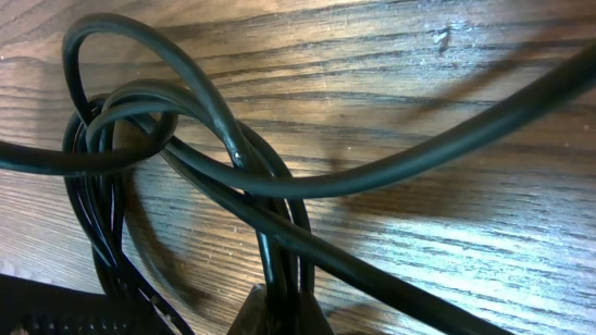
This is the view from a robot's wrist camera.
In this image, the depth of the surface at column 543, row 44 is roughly 0.07 metres.
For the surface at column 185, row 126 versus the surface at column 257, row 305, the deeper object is the surface at column 185, row 126.
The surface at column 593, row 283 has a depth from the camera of 0.08 metres.
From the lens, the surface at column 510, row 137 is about 0.08 metres away.
